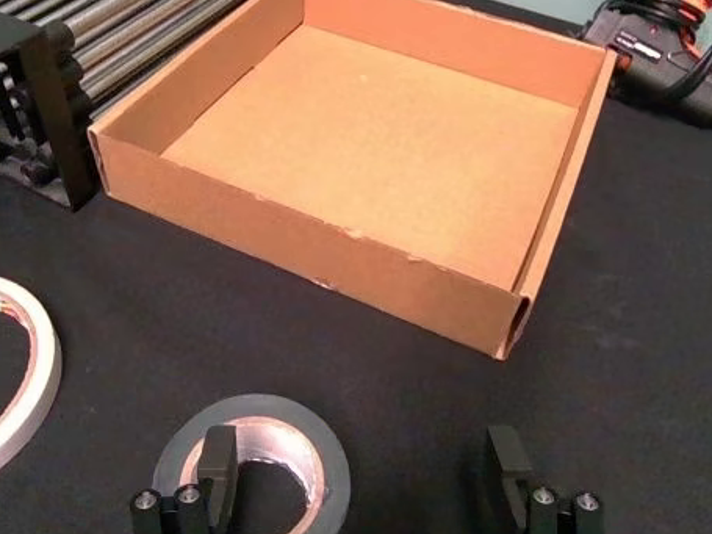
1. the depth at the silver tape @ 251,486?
209 mm.
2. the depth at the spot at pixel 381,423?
227 mm.
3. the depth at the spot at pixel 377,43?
400 mm.
